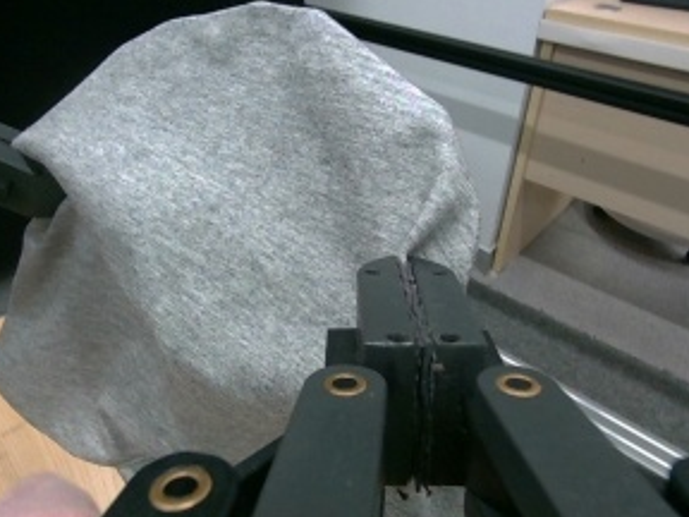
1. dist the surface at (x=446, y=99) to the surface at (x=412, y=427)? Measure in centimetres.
140.6 cm
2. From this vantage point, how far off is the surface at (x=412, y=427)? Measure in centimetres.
8.2 cm
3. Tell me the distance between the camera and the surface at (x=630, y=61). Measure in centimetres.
104.5 cm
